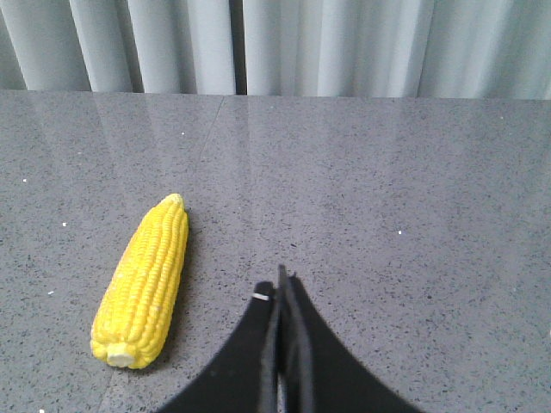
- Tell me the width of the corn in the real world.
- I'd say 49 mm.
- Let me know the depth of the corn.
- 279 mm or so.
